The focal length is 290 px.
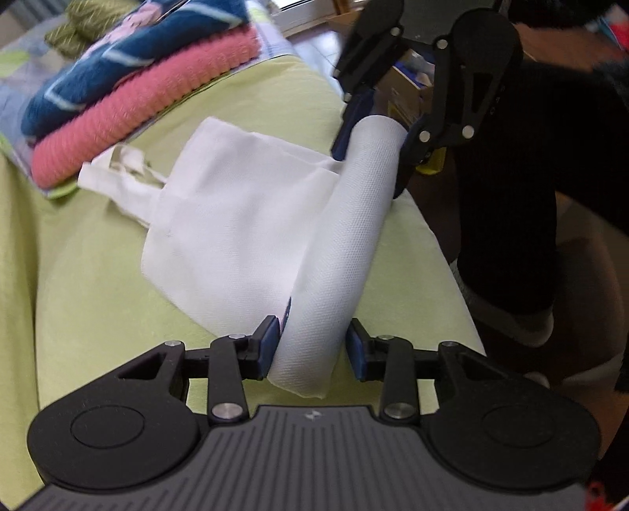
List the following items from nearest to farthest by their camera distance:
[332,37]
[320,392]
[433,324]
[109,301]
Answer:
[320,392]
[433,324]
[109,301]
[332,37]

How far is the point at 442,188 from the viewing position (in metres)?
0.67

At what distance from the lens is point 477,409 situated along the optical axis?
5.5 centimetres

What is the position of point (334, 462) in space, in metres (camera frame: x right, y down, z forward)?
(0.003, 0.038, 0.045)

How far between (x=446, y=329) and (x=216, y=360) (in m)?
0.15

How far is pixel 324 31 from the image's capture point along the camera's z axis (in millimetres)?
1101

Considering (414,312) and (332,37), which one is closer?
(414,312)

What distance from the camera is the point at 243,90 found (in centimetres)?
35.9

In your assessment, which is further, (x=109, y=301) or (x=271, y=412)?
(x=109, y=301)

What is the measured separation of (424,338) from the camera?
172 mm

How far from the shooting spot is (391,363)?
0.09 m

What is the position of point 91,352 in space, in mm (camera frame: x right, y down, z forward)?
(-244, 104, 235)

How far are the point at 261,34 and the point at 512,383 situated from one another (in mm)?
587

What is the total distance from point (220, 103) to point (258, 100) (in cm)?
7.2

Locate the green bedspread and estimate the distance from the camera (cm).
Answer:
(98, 295), 26.4 cm

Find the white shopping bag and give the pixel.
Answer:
(236, 220)

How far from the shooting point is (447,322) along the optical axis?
176 mm

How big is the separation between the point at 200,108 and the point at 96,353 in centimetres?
36.0

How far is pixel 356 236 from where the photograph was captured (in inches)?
5.71
